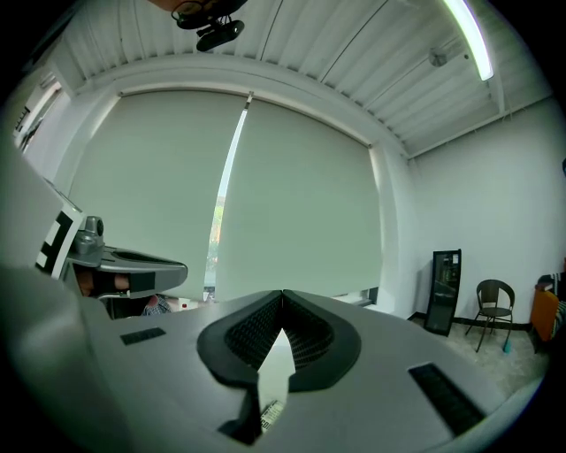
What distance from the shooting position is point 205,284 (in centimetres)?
76.4

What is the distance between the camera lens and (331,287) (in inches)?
43.06

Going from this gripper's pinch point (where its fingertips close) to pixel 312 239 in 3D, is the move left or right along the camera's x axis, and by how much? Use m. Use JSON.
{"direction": "right", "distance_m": 0.254}

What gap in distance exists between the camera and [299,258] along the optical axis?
40.23 inches

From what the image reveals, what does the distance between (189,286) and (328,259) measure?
42.79 inches

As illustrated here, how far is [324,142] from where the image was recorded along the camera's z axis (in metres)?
1.32

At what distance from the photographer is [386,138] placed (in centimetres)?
153.4

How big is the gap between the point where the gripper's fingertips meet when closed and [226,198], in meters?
0.90

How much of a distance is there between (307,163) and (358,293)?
176.1 centimetres

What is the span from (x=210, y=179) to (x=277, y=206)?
0.53m

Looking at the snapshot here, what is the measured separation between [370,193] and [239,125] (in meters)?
1.65

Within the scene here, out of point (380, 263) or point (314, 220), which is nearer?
point (314, 220)

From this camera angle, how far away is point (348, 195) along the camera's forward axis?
132.3 centimetres

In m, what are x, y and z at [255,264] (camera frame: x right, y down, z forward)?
(-0.192, 0.281, 0.899)

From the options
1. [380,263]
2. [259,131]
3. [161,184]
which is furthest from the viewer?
[380,263]

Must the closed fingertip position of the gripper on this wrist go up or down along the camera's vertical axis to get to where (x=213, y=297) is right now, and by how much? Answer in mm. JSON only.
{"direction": "down", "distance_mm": 447}

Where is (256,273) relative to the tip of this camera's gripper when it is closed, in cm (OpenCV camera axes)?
(-17.9, 29.6, 78.5)

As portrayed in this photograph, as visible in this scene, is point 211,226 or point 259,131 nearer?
point 211,226

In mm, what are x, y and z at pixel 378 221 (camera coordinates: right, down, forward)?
(1189, -27, 1466)

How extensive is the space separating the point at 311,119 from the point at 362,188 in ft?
3.29

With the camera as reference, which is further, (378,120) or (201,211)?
(378,120)

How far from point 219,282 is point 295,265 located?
0.56 meters

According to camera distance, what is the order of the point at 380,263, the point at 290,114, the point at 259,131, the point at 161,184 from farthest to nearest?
the point at 380,263 → the point at 290,114 → the point at 259,131 → the point at 161,184

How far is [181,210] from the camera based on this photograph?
0.77 meters

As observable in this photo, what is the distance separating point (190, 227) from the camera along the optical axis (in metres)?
0.78

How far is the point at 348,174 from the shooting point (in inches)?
53.96

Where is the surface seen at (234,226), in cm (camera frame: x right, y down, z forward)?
(-32.8, 2.2, 88.6)
